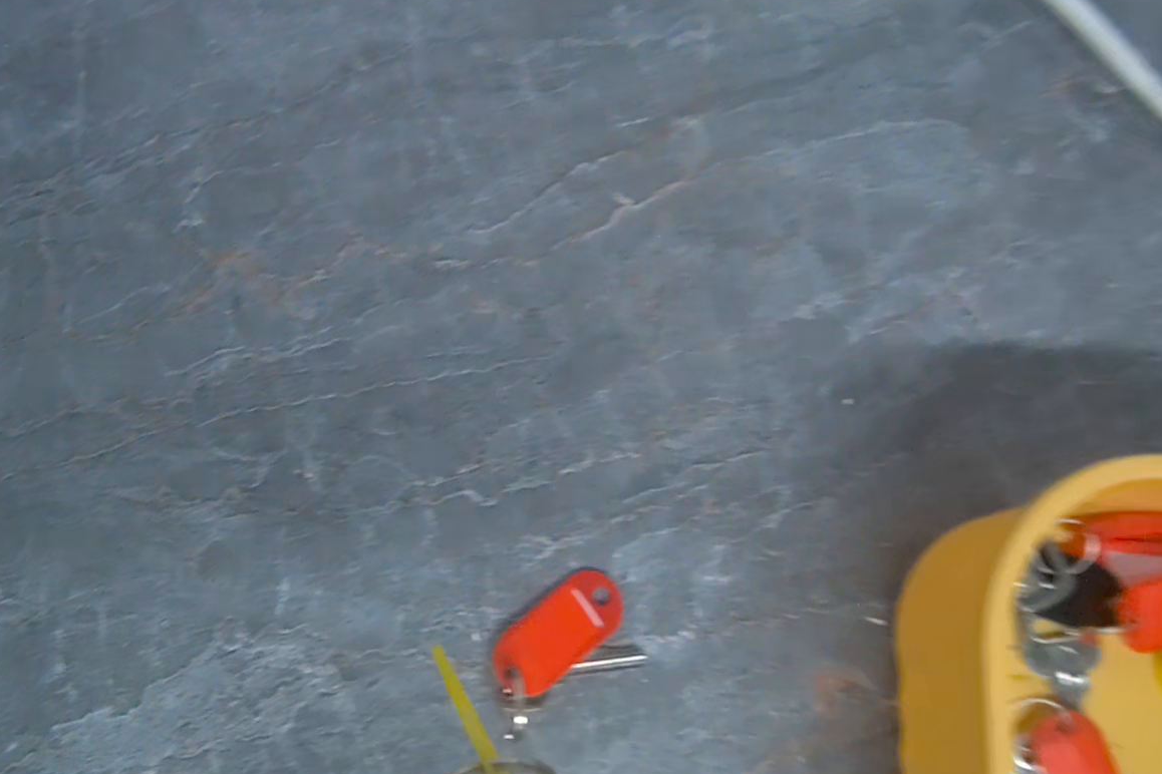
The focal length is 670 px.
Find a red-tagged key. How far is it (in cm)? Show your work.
Position in the image: (571, 621)
Edge pixels: (500, 682), (614, 583)
Size in pixels = sqrt((614 - 500)**2 + (682 - 583)**2) = 151 px
Physical size ~ 4.9 cm
Depth = focal length * physical size / size in pixels = 670 * 4.9 / 151 = 21.7 cm
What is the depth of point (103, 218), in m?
0.256
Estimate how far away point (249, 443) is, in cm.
24.2
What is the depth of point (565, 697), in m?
0.227
